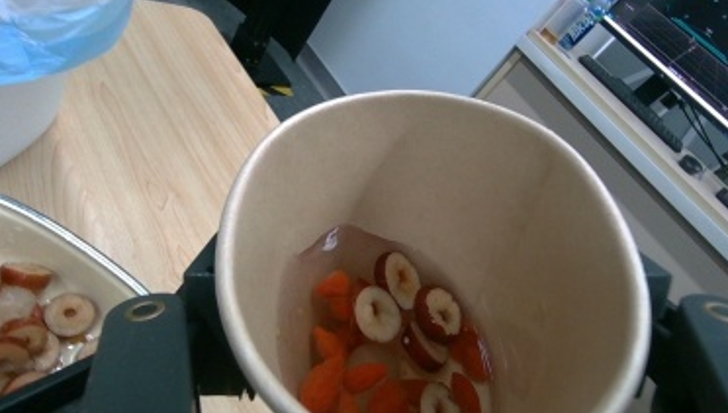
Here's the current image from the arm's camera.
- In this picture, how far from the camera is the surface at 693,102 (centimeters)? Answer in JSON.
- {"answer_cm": 141.0}
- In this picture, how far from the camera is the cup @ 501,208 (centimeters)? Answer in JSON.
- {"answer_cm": 10.7}
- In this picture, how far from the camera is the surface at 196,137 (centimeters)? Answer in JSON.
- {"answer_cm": 43.1}
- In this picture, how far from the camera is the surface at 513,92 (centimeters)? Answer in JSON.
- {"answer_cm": 135.2}
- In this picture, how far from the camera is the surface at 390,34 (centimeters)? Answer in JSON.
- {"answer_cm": 156.6}
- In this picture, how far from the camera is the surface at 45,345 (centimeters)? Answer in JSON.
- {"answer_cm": 16.3}
